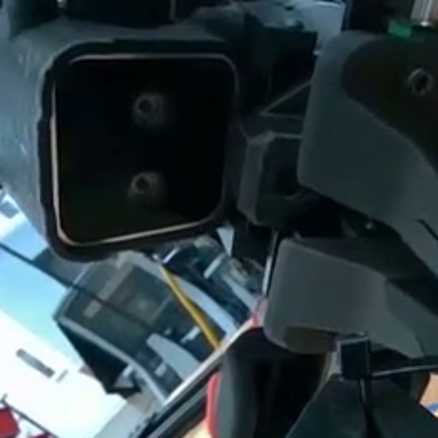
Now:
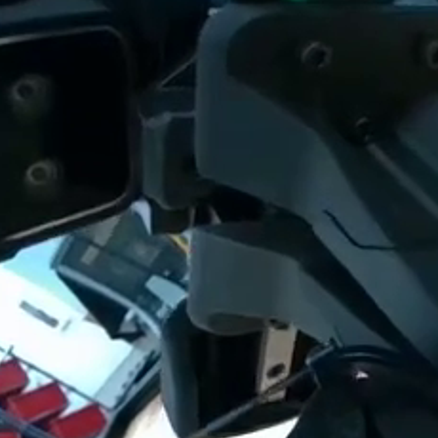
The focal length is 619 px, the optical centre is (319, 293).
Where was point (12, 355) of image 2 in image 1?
[5, 403]
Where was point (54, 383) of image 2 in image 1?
[44, 435]
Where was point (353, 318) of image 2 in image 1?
moved
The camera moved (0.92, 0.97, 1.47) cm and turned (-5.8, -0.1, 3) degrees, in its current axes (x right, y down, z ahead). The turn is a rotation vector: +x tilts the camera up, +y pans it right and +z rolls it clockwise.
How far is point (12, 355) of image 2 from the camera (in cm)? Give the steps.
In image 1: (5, 403)
Lens distortion: small
With the camera's turn undone = (5, 403) rotated by (5.8, 0.1, -3) degrees = (15, 355)
Disparity in x = 15 - 12 = 3 px, too small to triangulate
Depth ≈ 339.6 cm
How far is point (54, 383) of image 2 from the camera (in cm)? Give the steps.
In image 1: (44, 435)
Lens distortion: small
With the camera's turn undone = (44, 435) rotated by (5.8, 0.1, -3) degrees = (56, 384)
Disparity in x = 56 - 54 = 2 px, too small to triangulate
Depth ≈ 342.6 cm
